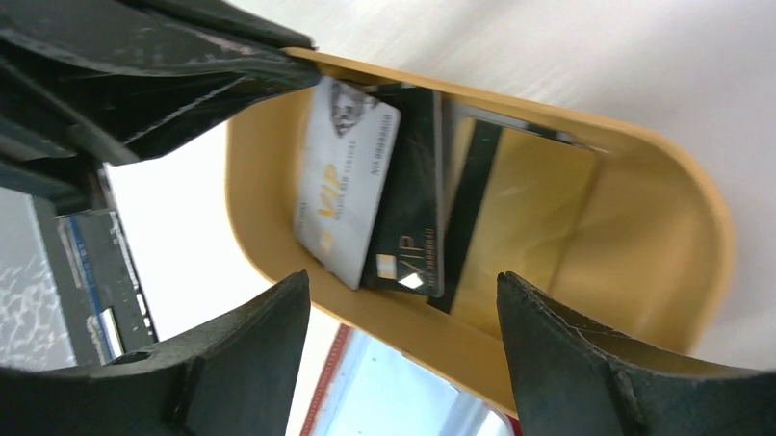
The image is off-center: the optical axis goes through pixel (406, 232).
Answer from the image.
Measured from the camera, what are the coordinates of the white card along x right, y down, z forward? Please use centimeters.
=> (-2.2, -4.6, 17.0)
